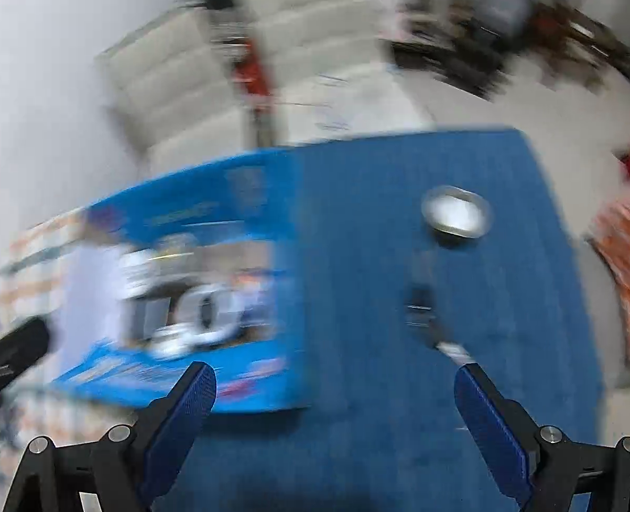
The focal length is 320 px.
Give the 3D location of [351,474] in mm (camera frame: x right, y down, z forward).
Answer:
(37, 232, 287)

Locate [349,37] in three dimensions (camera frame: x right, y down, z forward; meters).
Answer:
(0.105, -0.733, 0.898)

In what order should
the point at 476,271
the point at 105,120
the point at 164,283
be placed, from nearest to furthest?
the point at 476,271, the point at 164,283, the point at 105,120

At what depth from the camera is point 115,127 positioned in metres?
1.057

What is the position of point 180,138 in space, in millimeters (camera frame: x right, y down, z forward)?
(-485, -428, 1041)

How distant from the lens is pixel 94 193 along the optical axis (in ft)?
3.174

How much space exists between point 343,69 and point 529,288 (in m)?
0.957

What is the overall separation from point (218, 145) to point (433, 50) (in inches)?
50.44

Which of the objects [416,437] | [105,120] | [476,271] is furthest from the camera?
[105,120]

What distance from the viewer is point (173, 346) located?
360 mm

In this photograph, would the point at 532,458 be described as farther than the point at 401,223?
No

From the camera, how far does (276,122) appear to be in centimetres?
93.1

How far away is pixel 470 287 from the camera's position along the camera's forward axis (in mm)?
340

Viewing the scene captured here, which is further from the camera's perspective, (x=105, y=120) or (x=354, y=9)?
(x=105, y=120)

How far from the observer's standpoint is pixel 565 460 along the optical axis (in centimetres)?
4.7

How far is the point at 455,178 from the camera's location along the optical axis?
39.8 centimetres

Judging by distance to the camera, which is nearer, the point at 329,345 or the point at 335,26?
the point at 329,345

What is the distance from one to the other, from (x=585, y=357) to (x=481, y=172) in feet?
0.922

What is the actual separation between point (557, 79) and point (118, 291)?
2298 millimetres

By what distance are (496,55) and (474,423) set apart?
1.680 meters

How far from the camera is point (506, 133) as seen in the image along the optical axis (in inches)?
16.14

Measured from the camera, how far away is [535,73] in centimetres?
138.8
